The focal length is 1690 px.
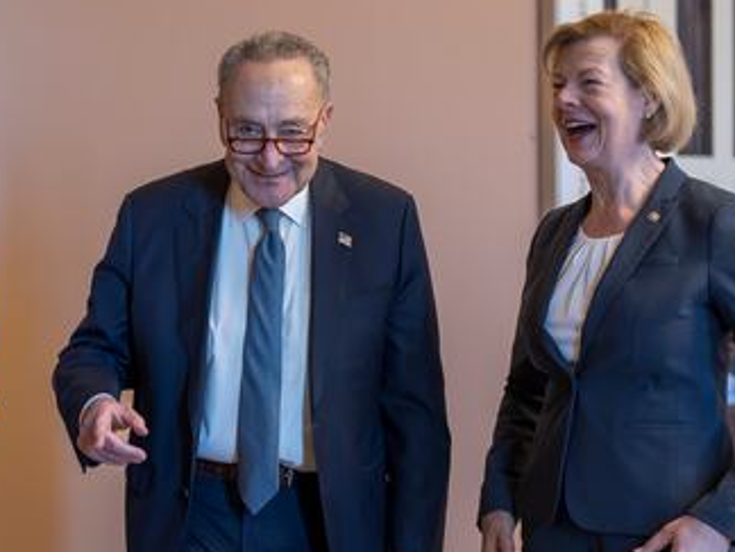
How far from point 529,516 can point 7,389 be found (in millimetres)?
1510

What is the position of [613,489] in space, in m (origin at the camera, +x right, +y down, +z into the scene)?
(0.39, 0.34, 2.69)

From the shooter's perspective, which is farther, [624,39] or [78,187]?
[78,187]

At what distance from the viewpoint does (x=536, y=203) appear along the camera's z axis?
4488mm

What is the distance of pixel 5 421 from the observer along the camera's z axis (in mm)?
3845

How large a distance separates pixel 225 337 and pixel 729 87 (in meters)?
2.96

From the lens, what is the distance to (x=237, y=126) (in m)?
2.78

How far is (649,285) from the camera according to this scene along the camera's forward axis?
2.71 metres

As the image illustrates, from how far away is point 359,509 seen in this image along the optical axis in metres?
2.85

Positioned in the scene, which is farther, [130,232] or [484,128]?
[484,128]

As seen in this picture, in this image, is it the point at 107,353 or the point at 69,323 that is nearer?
the point at 107,353

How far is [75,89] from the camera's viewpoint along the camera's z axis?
3.95m

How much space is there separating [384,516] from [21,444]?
1.24 metres

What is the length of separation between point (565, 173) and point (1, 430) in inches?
63.2

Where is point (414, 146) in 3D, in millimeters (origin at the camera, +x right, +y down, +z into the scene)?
(117, -329, 4349)

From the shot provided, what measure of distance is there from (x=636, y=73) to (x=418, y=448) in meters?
0.73

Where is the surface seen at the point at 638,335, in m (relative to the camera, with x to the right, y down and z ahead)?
(0.42, 0.09, 2.69)

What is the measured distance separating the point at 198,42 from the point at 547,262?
1.46 meters

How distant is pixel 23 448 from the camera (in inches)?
152

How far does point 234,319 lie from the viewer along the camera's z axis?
9.41ft

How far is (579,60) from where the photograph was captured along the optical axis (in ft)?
9.26
